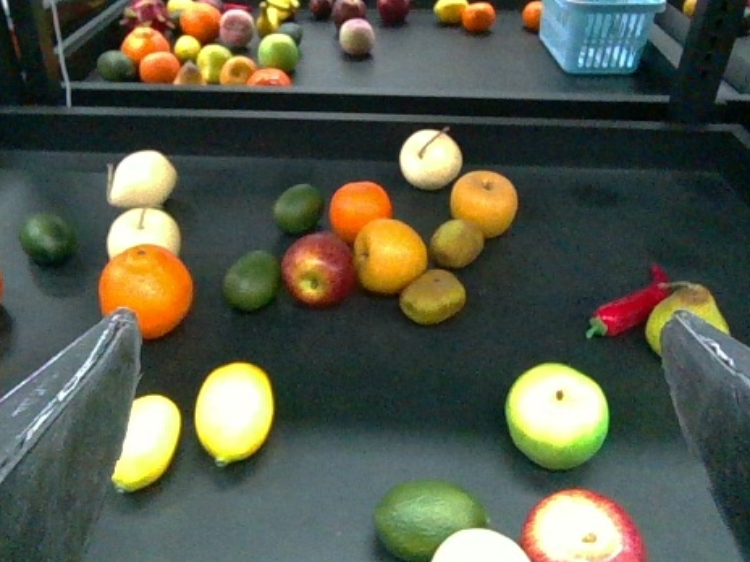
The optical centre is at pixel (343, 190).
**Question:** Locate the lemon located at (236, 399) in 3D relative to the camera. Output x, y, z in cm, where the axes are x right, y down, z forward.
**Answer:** (-9.0, 17.7, 54.3)

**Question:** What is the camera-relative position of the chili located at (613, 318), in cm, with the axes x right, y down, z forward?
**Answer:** (28.5, 13.6, 67.5)

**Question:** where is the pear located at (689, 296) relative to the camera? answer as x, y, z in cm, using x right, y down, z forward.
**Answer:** (34.0, 10.4, 62.6)

